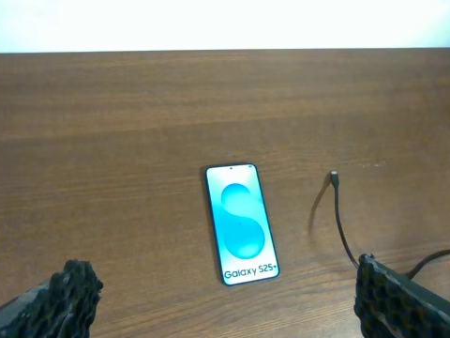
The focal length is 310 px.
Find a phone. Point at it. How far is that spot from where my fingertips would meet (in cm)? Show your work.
Where the fingertips would meet: pixel (225, 277), depth ≈ 9.5 cm
Phone: pixel (247, 256), depth ≈ 38.8 cm
Forward = object depth − fingertip depth = 38.8 − 9.5 = 29.3 cm
Right of the fingertips ≈ 2.6 cm
Down from the fingertips ≈ 7.7 cm
Total distance = √(forward² + right² + down²) = √(29.3² + 2.6² + 7.7²) = 30.4 cm
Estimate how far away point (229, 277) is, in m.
0.374
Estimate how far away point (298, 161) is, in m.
0.473
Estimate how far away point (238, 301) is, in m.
0.372
